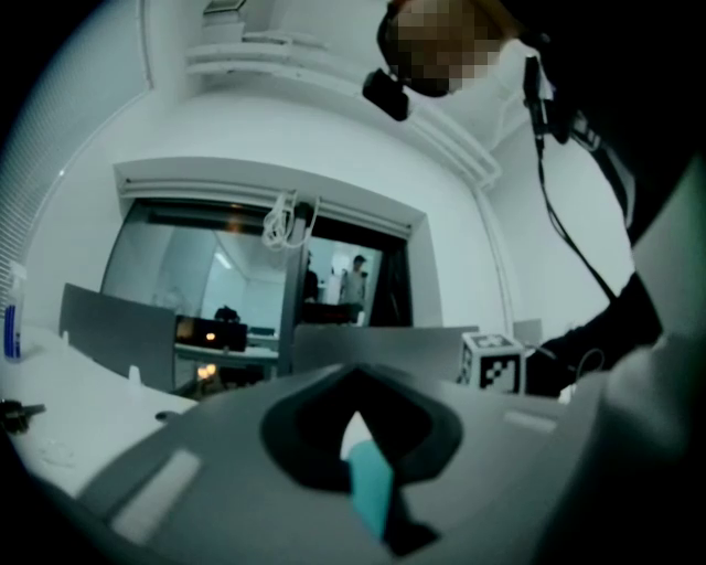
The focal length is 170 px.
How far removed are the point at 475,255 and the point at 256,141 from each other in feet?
5.827

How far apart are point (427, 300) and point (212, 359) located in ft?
5.110

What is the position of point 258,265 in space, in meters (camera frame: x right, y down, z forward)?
(-0.653, -0.129, 1.036)

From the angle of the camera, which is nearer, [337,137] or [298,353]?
[298,353]

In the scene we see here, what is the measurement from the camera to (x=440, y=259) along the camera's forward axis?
97.6 cm

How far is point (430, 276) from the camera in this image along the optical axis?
3.180 feet

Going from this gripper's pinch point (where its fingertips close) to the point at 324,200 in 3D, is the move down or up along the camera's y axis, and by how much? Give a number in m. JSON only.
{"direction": "up", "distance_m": 0.561}

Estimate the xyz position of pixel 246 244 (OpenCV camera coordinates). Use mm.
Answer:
(-763, -282, 1038)

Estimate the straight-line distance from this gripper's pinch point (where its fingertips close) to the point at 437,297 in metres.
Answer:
0.923

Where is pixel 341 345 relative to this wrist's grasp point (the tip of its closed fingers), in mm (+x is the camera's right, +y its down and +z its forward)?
(-46, 120, 340)

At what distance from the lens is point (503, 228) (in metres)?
1.567

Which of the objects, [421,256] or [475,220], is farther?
[475,220]

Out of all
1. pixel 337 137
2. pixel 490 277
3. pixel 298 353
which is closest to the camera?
pixel 298 353

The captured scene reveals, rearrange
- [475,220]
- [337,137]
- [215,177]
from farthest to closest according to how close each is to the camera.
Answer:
1. [475,220]
2. [337,137]
3. [215,177]

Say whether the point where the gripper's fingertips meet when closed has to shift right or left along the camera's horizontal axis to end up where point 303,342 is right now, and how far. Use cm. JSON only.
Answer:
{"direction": "left", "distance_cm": 14.3}

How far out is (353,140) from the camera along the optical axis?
99.8 cm

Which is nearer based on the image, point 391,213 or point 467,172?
point 391,213

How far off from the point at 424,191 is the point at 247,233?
1.349 m

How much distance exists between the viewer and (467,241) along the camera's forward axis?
1.231 metres

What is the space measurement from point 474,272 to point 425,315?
617mm

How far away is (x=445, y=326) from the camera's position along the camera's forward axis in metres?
0.841

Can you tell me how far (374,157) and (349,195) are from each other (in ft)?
1.462

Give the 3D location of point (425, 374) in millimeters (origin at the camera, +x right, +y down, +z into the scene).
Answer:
(247, 317, 517)

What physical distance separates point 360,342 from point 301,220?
0.780 meters

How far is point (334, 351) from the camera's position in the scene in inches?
17.32

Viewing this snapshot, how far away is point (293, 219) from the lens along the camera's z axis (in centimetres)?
91.8

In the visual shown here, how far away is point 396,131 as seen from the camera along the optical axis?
1.298 metres
